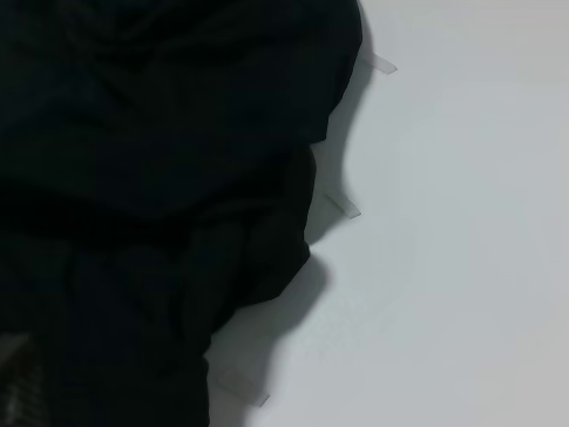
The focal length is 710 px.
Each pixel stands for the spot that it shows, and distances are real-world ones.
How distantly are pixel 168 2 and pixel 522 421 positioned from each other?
15.02 inches

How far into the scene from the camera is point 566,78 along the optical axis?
0.540 m

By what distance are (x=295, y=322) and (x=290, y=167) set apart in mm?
96

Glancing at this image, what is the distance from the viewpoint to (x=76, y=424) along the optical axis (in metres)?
0.365

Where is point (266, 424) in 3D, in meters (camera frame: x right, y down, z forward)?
(-0.009, 0.113, 0.386)

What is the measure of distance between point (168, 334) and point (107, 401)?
4.9cm

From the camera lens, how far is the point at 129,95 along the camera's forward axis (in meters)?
0.506

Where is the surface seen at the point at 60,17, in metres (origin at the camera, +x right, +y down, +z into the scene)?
(-0.174, -0.153, 0.558)

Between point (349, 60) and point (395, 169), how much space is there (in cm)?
10.4

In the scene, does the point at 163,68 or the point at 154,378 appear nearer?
the point at 154,378

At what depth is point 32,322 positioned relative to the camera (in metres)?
0.408

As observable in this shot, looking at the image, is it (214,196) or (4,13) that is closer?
(214,196)

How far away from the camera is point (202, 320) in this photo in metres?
0.396

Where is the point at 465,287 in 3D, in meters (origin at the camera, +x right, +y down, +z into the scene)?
(0.109, 0.045, 0.430)

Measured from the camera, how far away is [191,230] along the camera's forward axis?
438 millimetres

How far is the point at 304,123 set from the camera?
0.486m

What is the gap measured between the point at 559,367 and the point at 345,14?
0.316 m

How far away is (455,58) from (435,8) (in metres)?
0.067

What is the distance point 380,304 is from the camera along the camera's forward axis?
428mm

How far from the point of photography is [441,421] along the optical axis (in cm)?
38.0

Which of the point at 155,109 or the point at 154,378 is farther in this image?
the point at 155,109
